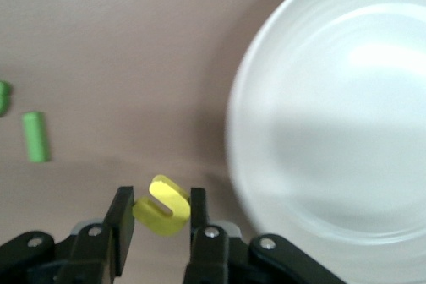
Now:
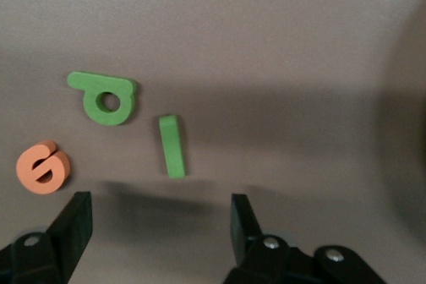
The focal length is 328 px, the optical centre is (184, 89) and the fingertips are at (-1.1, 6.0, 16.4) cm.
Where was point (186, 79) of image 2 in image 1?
[47, 85]
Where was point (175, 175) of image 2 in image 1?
[35, 160]
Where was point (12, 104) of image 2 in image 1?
out of view
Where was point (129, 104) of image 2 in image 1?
[1, 101]
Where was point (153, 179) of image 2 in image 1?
[21, 163]
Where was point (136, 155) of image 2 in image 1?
[7, 142]
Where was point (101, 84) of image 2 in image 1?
out of view
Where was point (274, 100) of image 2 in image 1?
[115, 106]
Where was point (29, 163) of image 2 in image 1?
out of view
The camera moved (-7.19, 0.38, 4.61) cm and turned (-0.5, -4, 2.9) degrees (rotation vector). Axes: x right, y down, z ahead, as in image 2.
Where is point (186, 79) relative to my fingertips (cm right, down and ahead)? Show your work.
Same point in image 1: (47, 85)
Lens distortion: small
With the camera's turn undone = (47, 85) rotated by (0.5, 4, -2.9) degrees = (73, 88)
Disparity in x = 73 − 186 = -113 px
Pixels from centre = 73 − 184 = -111 px
Depth = (focal length × move right − pixels from centre × move ahead) / disparity = (328 × (-7.19) − (-111) × 4.61) / (-113) = (-2358.32 − (-511.71)) / (-113) = -1846.61 / (-113) = 16.3 cm
Right of the camera = (x − centre x) × depth / focal length = (186 − 184) × 16.3 / 328 = 0.1 cm
Down from the camera = (y − centre y) × depth / focal length = (79 − 89) × 16.3 / 328 = -0.5 cm
Offset = (right, down, depth) − fingertips = (0.1, -0.5, 16.3) − (-1.1, 6.0, 16.4) = (1.2, -6.5, -0.1) cm
Would the fingertips close on that exact spot? no
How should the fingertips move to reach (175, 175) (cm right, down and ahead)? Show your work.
Same point in image 1: (35, 160)
Lens distortion: small
With the camera's turn undone = (35, 160) rotated by (0.5, 4, -2.9) degrees = (66, 162)
Disparity in x = 66 − 175 = -109 px
Pixels from centre = 66 − 184 = -118 px
Depth = (focal length × move right − pixels from centre × move ahead) / disparity = (328 × (-7.19) − (-118) × 4.61) / (-109) = (-2358.32 − (-543.98)) / (-109) = -1814.34 / (-109) = 16.6 cm
Right of the camera = (x − centre x) × depth / focal length = (175 − 184) × 16.6 / 328 = -0.5 cm
Down from the camera = (y − centre y) × depth / focal length = (175 − 89) × 16.6 / 328 = 4.4 cm
Offset = (right, down, depth) − fingertips = (-0.5, 4.4, 16.6) − (-1.1, 6.0, 16.4) = (0.6, -1.6, 0.2) cm
Would the fingertips close on that exact spot? maybe
